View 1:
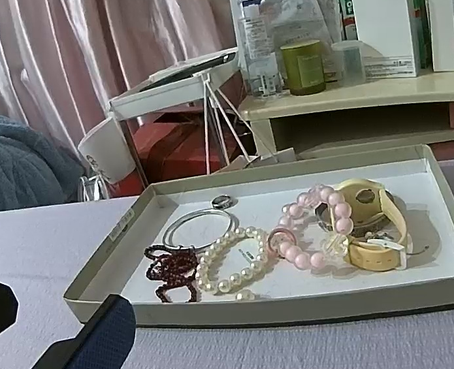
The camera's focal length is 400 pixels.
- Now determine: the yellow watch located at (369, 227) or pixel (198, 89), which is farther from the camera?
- pixel (198, 89)
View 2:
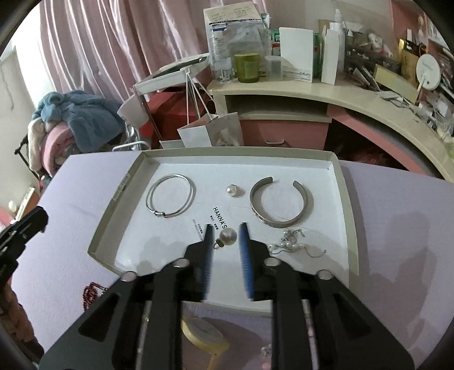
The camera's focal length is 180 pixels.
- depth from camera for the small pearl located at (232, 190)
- 21.1 centimeters
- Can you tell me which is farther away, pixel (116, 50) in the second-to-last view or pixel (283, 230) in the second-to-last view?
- pixel (116, 50) in the second-to-last view
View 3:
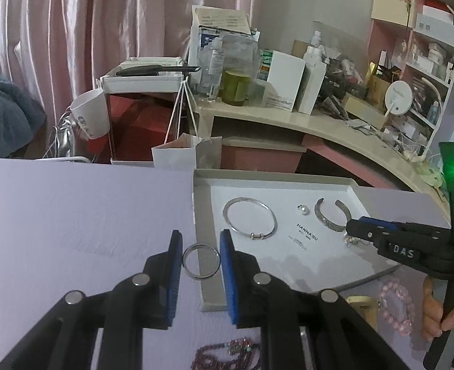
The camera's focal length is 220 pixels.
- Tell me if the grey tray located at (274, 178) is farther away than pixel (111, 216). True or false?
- true
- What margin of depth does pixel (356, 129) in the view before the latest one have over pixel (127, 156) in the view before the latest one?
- 8.4 centimeters
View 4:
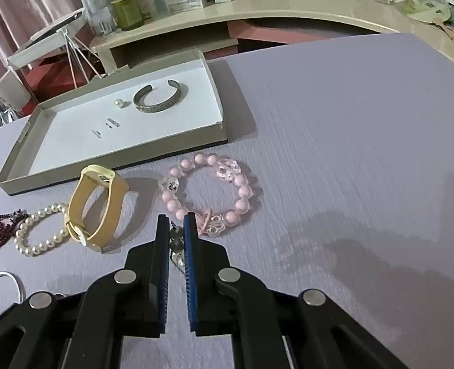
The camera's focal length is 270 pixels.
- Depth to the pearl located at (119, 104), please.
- 35.4 centimeters
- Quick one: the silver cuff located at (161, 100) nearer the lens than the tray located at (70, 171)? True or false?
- false
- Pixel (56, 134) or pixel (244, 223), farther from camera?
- pixel (56, 134)
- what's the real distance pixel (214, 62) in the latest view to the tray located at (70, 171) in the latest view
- 27.1 centimeters
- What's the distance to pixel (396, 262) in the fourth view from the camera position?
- 17.6 centimeters
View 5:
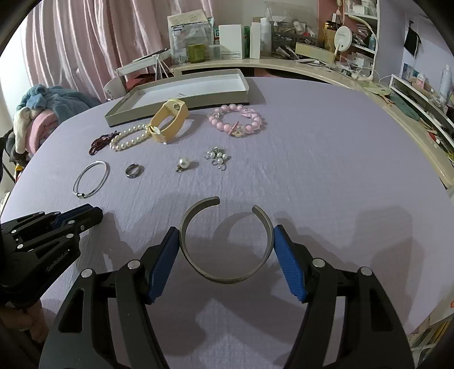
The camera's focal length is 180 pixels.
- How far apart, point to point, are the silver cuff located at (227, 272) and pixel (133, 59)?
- 128.2 centimeters
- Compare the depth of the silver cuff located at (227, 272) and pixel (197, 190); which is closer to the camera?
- the silver cuff located at (227, 272)
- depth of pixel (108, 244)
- 14.0 centimeters
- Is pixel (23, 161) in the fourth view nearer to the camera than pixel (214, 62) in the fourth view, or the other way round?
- pixel (23, 161) in the fourth view
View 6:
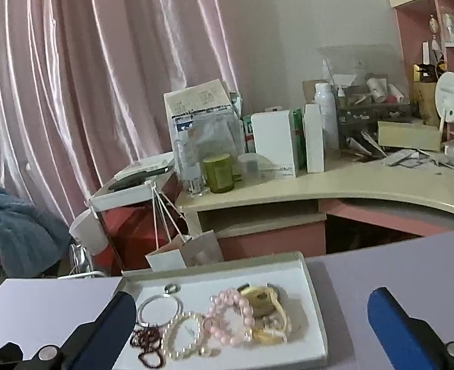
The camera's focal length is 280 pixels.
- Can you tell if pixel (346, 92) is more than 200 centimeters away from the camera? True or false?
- false
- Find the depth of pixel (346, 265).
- 38.1 centimeters
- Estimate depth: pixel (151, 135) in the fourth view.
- 30.8 centimeters
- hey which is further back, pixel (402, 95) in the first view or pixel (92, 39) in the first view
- pixel (92, 39) in the first view
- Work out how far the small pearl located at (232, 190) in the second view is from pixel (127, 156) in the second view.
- 24.8 centimeters
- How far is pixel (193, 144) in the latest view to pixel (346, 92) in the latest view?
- 55.3 centimeters
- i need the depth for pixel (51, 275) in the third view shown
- 16.6 centimeters
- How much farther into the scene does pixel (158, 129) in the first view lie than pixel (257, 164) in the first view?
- 21.7 centimeters
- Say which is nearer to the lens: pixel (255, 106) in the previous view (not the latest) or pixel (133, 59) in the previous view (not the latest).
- pixel (255, 106) in the previous view (not the latest)
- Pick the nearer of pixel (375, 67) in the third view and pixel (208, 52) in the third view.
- pixel (208, 52) in the third view
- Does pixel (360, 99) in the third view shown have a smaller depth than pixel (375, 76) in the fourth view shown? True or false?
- false
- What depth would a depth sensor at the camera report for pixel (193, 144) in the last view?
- 76.1 centimeters
